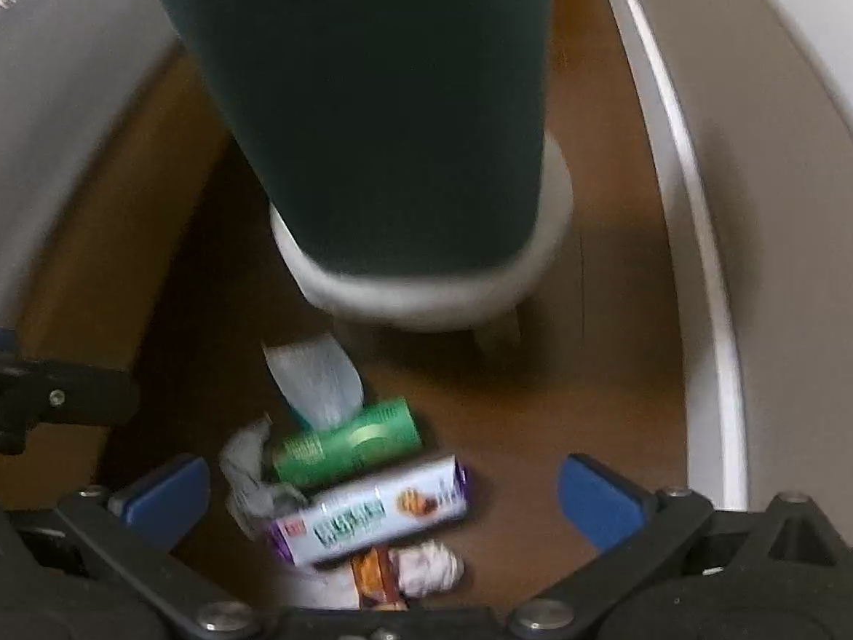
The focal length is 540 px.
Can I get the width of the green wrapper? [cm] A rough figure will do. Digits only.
5
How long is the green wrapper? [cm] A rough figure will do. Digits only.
14
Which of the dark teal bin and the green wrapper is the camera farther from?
green wrapper
